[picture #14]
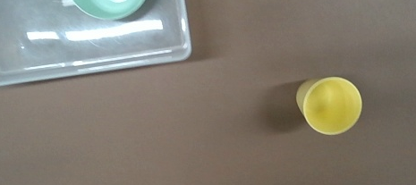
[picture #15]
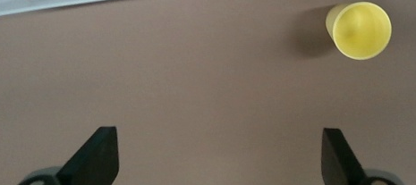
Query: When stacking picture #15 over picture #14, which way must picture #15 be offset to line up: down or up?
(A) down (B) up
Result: (A)
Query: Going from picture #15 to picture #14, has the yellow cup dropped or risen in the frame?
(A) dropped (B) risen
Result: (A)
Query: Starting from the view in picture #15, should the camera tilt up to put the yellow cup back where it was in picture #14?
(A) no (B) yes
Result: (B)
